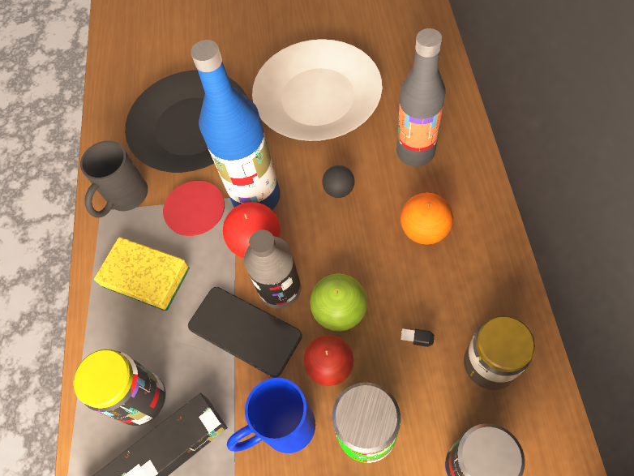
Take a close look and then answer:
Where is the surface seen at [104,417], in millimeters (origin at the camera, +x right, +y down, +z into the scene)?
(-277, 234, 745)

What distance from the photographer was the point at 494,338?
0.648 meters

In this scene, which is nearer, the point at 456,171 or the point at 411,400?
the point at 411,400

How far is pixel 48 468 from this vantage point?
1.551 metres

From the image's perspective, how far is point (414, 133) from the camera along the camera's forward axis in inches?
31.78

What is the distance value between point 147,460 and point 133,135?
20.03 inches

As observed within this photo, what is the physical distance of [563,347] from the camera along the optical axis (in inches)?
29.01

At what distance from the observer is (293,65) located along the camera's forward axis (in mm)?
979

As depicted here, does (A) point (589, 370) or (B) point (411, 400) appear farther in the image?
(B) point (411, 400)

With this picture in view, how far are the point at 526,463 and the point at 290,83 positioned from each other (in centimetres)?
67.1

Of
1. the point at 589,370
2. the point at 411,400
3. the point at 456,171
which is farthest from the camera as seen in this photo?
the point at 456,171

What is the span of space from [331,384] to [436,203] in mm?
276

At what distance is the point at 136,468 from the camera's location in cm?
67.6

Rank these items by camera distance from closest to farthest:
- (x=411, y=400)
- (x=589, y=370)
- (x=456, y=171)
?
(x=589, y=370) < (x=411, y=400) < (x=456, y=171)

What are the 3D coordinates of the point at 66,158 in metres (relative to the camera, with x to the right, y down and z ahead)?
(-0.885, -0.281, 2.022)

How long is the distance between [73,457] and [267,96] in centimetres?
60.5

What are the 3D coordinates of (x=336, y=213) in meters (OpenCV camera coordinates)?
(0.030, -0.036, 0.854)

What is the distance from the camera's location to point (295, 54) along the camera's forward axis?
98.0 cm

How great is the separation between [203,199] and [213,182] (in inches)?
1.39

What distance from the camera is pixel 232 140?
693 millimetres

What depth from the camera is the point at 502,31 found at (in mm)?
787

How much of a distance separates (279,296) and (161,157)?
1.076ft

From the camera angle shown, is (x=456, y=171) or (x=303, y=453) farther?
(x=456, y=171)
